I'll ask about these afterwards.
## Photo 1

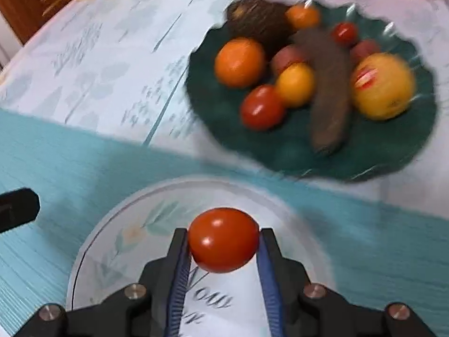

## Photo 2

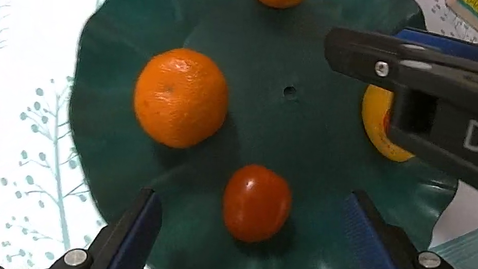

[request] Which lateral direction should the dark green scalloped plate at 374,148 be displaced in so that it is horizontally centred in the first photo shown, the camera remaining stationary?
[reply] Left.
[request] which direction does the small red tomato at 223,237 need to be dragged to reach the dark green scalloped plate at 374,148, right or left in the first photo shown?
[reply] Right.
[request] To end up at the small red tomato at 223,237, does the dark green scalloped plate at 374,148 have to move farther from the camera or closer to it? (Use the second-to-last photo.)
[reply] Closer.
